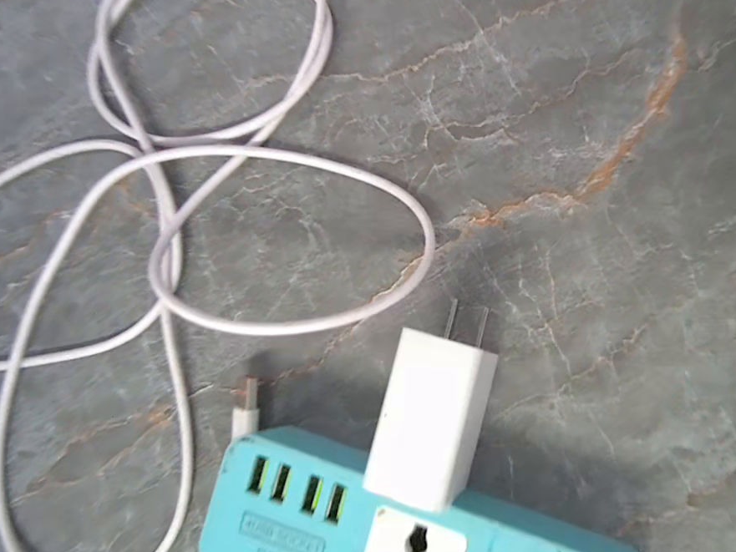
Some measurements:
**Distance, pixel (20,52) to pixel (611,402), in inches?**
Somewhere around 12.8 in.

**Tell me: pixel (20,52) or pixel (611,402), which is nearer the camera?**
It looks like pixel (611,402) is nearer.

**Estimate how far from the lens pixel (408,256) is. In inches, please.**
About 9.4 in from the camera.

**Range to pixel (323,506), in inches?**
7.9 in, roughly.

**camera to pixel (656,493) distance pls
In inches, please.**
7.4 in or so.

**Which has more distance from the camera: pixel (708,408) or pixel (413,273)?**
Pixel (413,273) is deeper.

